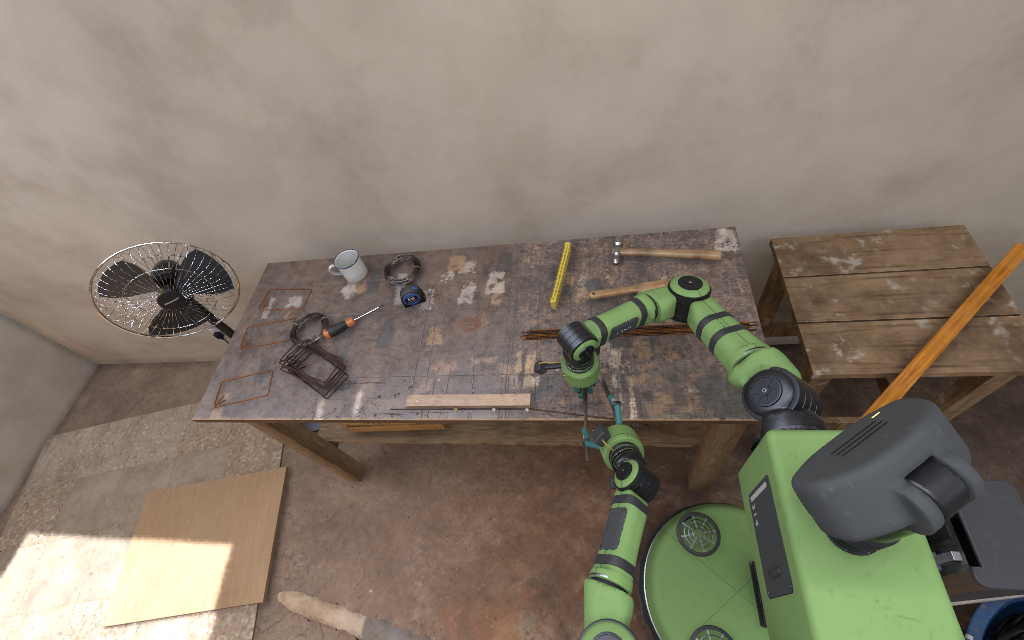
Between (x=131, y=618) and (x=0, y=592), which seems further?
(x=0, y=592)

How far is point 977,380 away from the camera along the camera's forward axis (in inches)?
48.74

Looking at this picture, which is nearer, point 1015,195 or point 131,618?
point 1015,195

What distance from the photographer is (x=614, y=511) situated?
79.8 cm

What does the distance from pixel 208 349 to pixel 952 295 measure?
3.214 metres

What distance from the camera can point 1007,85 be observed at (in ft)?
3.617

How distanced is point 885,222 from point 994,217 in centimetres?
30.0

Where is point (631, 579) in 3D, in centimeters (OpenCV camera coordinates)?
(18.6, 40.4, 72.0)

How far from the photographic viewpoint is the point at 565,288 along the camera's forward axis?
140.0 cm

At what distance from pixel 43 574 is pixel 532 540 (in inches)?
91.42

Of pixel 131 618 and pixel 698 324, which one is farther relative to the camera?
pixel 131 618

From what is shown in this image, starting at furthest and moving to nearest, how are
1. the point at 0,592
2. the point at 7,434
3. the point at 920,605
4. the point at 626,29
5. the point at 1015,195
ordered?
1. the point at 7,434
2. the point at 0,592
3. the point at 1015,195
4. the point at 626,29
5. the point at 920,605

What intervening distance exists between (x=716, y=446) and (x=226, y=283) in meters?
1.743

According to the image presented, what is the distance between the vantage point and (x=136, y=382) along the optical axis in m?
2.756

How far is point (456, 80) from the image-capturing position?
1.200 m

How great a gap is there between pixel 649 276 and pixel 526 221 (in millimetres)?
474

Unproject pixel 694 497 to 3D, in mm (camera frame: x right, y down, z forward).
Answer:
(719, 699, 1821)

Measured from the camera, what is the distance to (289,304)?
5.231 feet

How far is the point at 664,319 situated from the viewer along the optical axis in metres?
0.996

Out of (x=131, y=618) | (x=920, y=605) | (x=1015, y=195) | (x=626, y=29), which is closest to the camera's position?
(x=920, y=605)

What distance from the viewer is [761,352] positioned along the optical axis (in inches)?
32.01

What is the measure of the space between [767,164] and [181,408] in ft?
9.840

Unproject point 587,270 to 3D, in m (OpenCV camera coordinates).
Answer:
(0.232, -0.152, 1.422)
